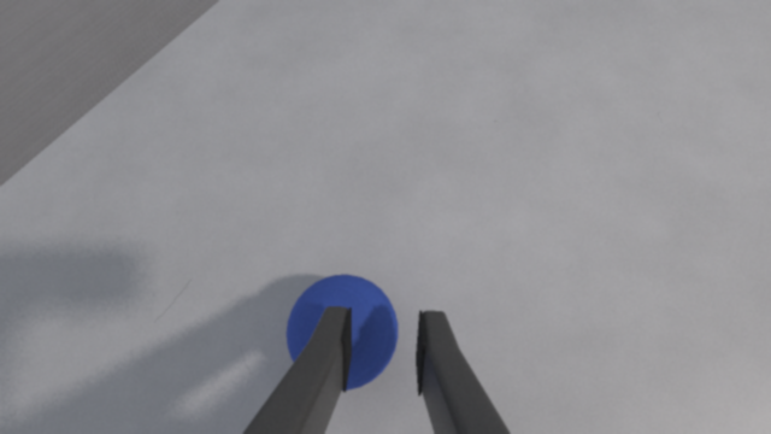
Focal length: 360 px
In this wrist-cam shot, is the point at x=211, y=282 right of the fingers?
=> no
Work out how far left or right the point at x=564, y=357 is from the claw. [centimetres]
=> right 7.2
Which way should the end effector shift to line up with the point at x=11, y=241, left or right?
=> left
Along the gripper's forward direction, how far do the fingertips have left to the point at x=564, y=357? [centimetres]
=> 2.6
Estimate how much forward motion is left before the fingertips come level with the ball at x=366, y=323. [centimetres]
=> 1.0
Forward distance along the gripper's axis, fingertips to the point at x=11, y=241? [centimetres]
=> 8.9
